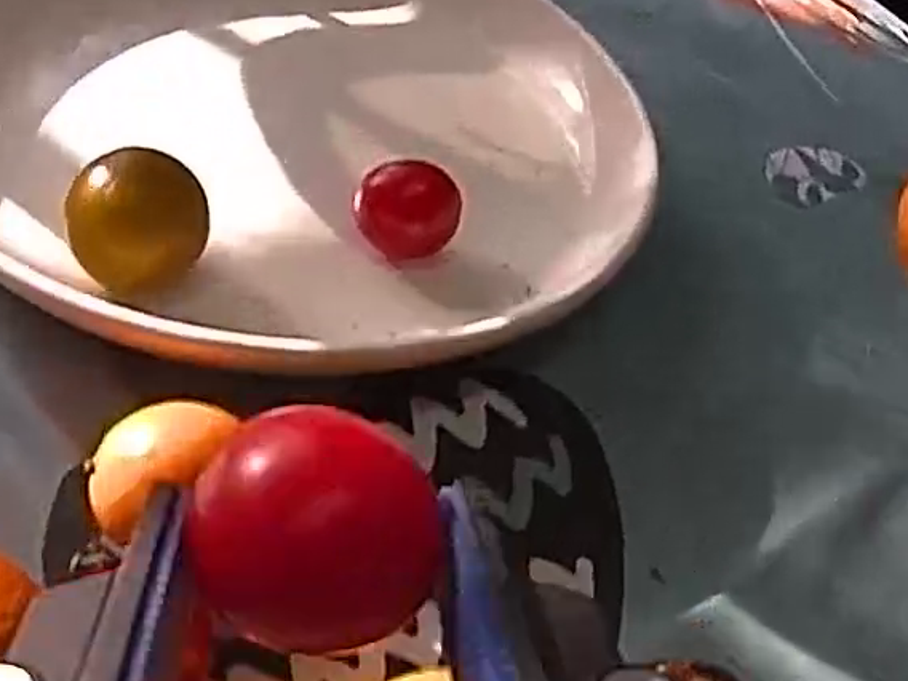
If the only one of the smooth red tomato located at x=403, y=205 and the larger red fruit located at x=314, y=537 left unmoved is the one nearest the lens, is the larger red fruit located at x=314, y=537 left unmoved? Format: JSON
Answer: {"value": "yes"}
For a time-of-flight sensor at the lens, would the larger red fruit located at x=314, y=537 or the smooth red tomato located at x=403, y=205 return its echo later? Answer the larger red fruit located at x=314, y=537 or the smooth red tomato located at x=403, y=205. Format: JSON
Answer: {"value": "the smooth red tomato"}
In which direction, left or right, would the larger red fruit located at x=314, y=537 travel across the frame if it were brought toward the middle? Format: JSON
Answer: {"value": "right"}
